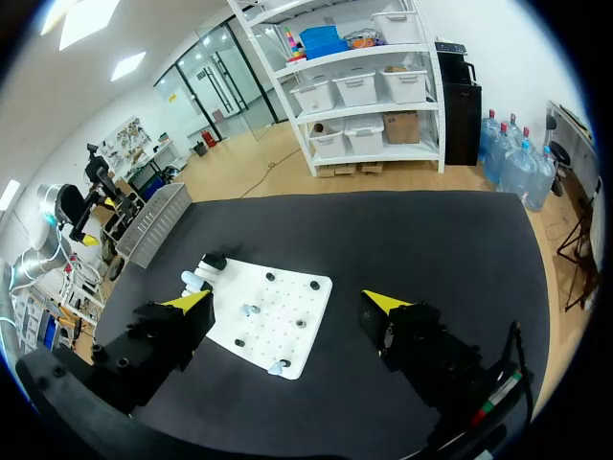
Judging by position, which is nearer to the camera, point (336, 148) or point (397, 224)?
point (397, 224)

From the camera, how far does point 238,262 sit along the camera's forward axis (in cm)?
38.2

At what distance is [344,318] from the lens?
24.4 cm

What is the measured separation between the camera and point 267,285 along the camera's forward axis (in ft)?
1.053

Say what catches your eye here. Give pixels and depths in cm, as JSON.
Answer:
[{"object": "board", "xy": [274, 331], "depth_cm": 26.2}]

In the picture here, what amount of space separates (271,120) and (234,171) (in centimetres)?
148.6

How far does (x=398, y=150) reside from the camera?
4.518ft

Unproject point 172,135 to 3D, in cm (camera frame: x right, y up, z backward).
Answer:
(-281.8, 204.5, -378.1)

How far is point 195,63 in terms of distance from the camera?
2.688 meters

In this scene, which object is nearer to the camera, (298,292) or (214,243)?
(298,292)

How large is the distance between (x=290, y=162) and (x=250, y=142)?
1.416 metres

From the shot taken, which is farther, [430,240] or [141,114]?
[141,114]

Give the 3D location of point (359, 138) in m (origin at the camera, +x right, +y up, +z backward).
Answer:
(0.495, 0.644, -1.386)

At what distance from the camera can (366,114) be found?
144.1cm

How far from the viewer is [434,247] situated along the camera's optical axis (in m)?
0.252

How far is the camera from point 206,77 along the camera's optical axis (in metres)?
2.915

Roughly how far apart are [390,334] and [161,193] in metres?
0.934

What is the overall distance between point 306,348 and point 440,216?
29.5 centimetres
